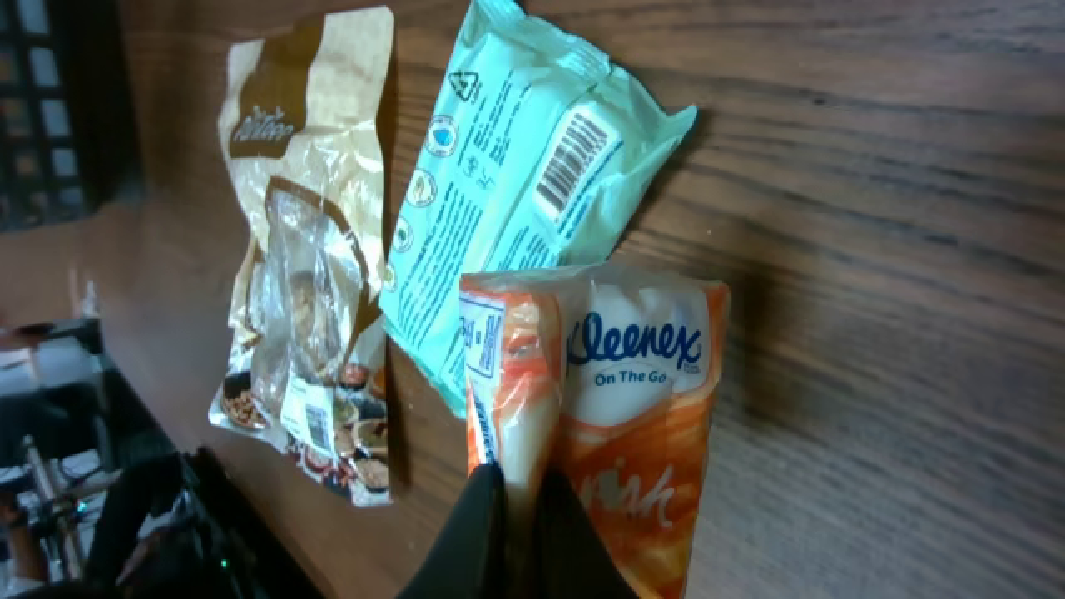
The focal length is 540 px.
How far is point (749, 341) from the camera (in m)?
0.139
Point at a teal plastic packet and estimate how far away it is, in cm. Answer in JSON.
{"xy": [553, 138], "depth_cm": 14.4}
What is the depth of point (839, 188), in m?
0.119
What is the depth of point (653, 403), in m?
0.096
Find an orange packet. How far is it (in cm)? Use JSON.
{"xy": [593, 338], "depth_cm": 9.0}
